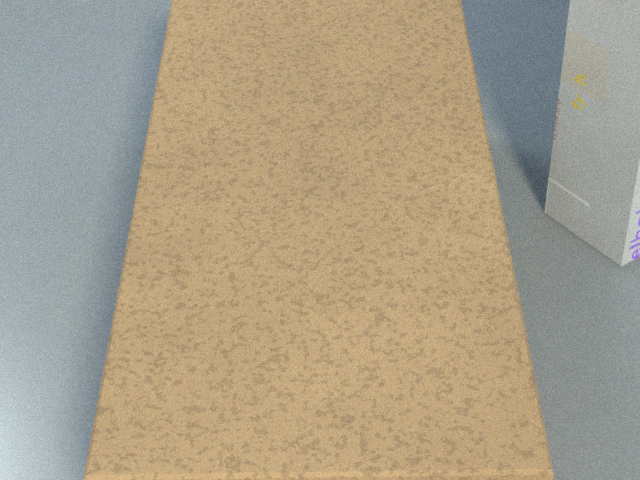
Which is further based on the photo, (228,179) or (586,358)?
(586,358)

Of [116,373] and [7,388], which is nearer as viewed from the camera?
[116,373]

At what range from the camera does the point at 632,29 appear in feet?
1.182

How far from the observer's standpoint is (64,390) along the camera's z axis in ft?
1.197

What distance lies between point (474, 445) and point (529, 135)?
0.224 meters

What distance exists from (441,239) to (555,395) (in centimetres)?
7.4

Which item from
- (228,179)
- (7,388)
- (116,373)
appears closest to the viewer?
(116,373)

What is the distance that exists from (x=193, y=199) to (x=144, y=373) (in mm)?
65

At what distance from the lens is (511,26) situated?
20.82 inches

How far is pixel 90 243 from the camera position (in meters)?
0.418

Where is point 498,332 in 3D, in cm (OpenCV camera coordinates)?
(4.1, 2.1, 28.8)

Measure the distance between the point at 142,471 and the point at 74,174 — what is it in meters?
0.211

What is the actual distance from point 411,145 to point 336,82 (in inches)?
1.54

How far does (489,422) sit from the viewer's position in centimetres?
26.6

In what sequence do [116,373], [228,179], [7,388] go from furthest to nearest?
1. [7,388]
2. [228,179]
3. [116,373]

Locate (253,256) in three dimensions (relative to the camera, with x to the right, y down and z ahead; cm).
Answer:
(-1.6, 0.4, 31.0)

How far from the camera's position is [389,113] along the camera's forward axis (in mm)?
360

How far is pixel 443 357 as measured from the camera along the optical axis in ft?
0.924

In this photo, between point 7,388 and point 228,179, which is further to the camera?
point 7,388

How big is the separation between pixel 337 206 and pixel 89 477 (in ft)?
0.340

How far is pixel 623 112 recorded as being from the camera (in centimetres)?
37.6

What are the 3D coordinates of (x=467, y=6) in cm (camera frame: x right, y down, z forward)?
(6.3, -10.0, 54.3)

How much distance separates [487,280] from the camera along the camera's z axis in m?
0.302
